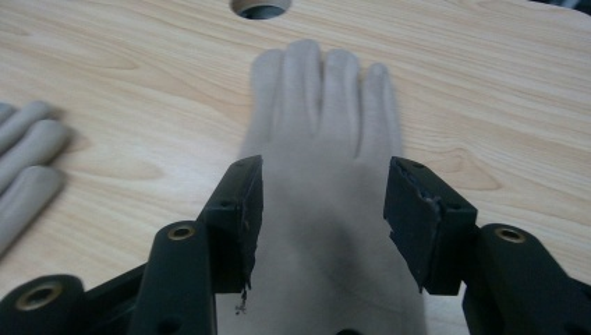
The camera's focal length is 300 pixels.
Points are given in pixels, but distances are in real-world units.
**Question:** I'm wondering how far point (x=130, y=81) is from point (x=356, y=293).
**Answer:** 18.7 cm

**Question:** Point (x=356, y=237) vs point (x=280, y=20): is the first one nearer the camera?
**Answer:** Yep

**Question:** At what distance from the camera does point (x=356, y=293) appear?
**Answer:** 9.8 cm

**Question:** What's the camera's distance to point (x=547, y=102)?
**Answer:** 18.3 cm

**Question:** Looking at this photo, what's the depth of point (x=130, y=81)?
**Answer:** 19.6 cm

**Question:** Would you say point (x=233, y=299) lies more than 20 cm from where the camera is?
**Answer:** Nope

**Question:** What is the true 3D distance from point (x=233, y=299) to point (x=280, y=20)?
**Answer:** 20.4 cm

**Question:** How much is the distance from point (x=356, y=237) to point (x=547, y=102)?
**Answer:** 16.5 cm

